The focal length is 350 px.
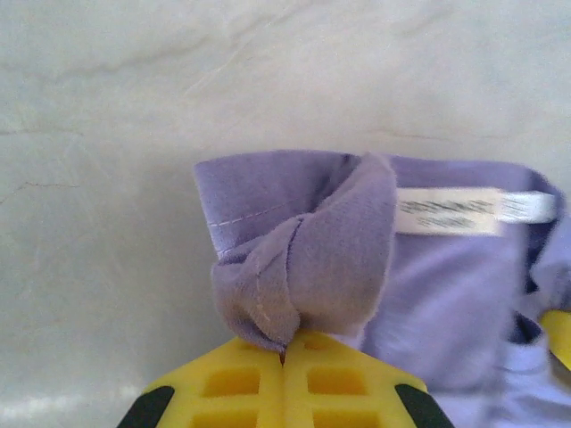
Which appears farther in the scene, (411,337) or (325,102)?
(325,102)

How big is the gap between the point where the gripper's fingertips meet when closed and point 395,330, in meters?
0.05

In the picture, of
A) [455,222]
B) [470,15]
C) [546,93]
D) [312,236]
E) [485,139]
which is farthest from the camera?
[546,93]

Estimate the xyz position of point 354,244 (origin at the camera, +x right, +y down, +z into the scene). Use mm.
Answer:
(16, 6, 74)

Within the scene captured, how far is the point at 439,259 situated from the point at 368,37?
99mm

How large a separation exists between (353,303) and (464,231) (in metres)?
0.07

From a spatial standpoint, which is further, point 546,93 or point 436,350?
point 546,93

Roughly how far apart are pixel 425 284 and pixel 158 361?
0.10 metres

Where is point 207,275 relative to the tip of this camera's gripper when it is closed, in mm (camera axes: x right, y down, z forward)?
(-27, -13, 33)

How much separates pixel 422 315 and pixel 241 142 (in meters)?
0.09

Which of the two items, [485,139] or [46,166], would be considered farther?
[485,139]

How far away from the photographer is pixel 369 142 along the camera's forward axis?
0.16m

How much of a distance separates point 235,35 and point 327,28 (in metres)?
0.04

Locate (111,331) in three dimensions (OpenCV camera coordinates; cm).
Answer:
(-5.3, 3.7, 11.0)

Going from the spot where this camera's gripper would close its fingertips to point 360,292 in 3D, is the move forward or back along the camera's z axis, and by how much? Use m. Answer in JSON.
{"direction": "back", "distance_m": 0.021}

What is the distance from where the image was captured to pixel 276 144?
0.13 m

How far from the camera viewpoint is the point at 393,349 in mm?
120

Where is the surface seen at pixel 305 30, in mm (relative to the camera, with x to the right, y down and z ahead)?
(10, -72, 135)

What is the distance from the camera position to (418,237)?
0.408ft

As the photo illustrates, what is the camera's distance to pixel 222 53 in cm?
11.9

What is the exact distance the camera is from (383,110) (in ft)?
0.53

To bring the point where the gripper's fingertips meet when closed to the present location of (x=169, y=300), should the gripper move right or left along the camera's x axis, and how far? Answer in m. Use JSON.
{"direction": "left", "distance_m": 0.039}

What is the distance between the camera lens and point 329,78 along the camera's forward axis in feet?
0.47

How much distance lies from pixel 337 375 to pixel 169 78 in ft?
0.32

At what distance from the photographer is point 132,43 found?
0.344 feet

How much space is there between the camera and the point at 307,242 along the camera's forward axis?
74 millimetres

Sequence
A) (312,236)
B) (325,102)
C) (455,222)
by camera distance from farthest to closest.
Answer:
(325,102), (455,222), (312,236)
